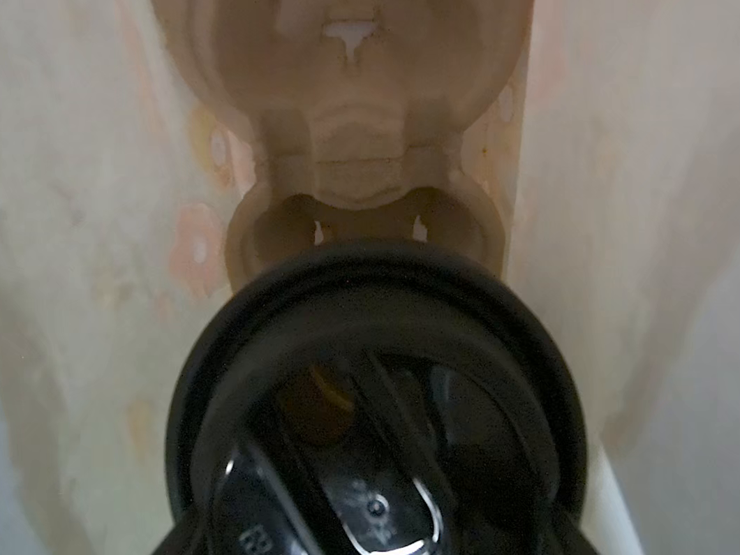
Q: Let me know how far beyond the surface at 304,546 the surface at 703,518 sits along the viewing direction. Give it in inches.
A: 5.5
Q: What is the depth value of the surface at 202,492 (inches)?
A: 3.5
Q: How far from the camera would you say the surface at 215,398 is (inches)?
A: 3.5
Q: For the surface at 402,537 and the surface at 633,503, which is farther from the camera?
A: surface at 633,503
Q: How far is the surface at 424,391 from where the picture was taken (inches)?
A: 3.6
